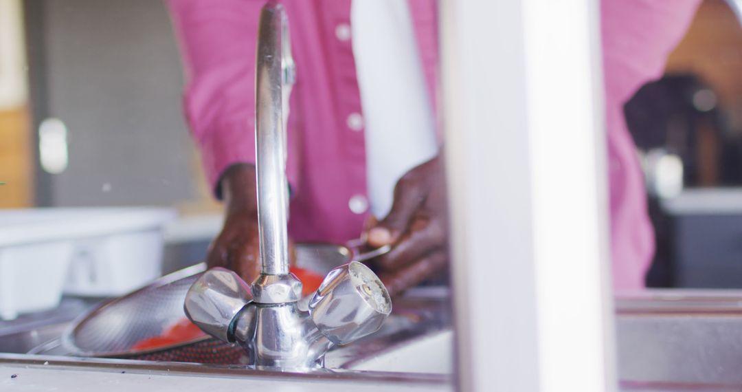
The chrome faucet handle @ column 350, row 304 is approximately 4.9 cm in width.
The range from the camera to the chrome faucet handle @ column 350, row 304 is 66.1 cm.
